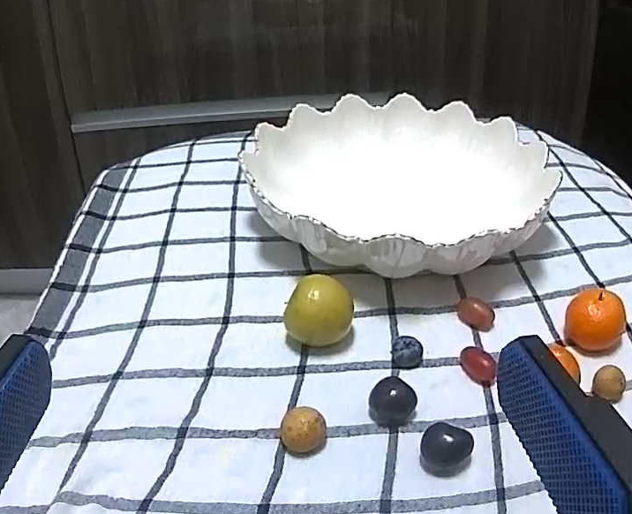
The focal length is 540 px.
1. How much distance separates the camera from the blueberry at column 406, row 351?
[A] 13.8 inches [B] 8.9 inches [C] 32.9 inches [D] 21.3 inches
[A]
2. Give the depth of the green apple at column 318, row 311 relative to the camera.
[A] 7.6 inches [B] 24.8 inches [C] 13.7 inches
[C]
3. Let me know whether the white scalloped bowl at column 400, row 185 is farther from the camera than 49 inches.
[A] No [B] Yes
[A]
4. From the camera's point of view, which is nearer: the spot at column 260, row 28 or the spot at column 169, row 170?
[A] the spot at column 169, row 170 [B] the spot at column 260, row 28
[A]
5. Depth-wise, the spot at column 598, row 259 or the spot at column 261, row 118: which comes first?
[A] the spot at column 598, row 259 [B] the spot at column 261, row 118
[A]
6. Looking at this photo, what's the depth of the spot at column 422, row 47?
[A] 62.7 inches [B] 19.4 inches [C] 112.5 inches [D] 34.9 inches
[D]
